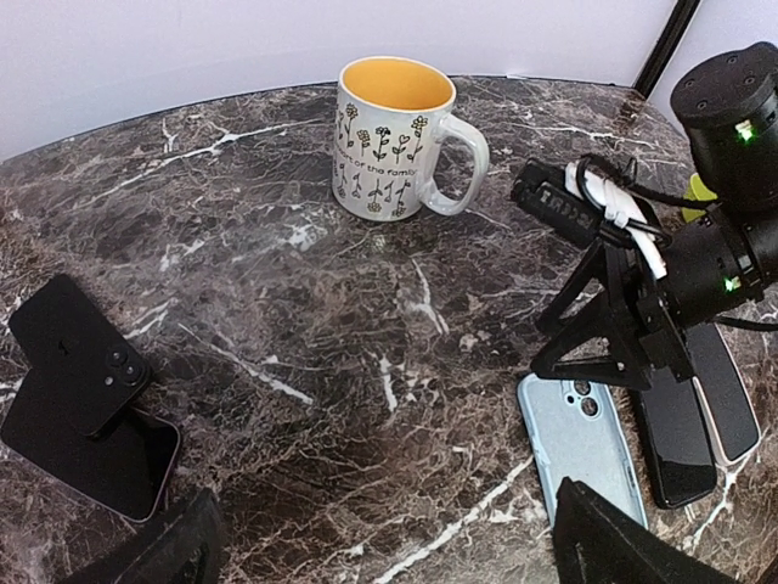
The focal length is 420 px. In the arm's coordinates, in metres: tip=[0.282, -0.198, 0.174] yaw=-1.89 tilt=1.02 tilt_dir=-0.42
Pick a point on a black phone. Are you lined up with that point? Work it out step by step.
Black phone: at (669, 413)
Where the gripper would land if lowered straight down: (348, 530)
Error right in the picture: about 0.260 m
Error up in the picture: about 0.063 m
Picture right, in the arm's axes = (cos(yaw), sin(yaw)) = (cos(-1.89), sin(-1.89)) = (-0.314, -0.949)
Picture up, in the arm's axes = (-sin(yaw), cos(yaw)) = (0.949, -0.314)
Move = error right * picture right + error up * picture up = 0.260 * (-0.314, -0.949) + 0.063 * (0.949, -0.314) = (-0.022, -0.267) m
New position = tip + move = (0.282, -0.198) + (-0.022, -0.267) = (0.260, -0.465) m
Length of the move = sqrt((-0.022)^2 + (-0.267)^2) = 0.268 m
Lined up (within 0.02 m)? 0.268 >= 0.02, so no
